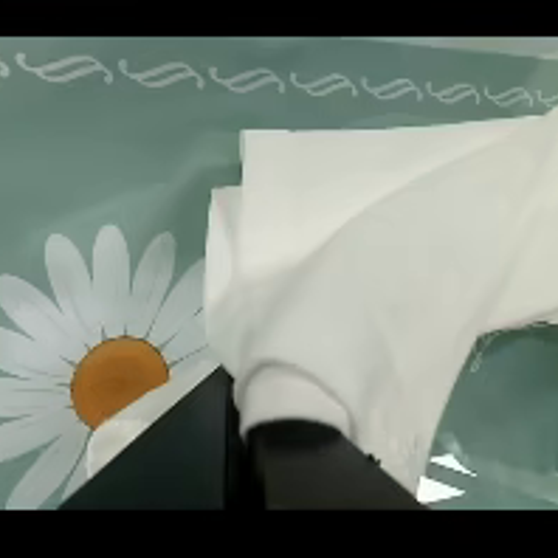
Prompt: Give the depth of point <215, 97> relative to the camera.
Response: 258 mm

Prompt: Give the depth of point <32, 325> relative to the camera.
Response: 236 mm

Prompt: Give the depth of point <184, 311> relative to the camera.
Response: 264 mm

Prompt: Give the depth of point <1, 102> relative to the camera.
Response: 221 mm

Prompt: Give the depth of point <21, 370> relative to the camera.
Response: 236 mm

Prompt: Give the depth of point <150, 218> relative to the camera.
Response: 252 mm

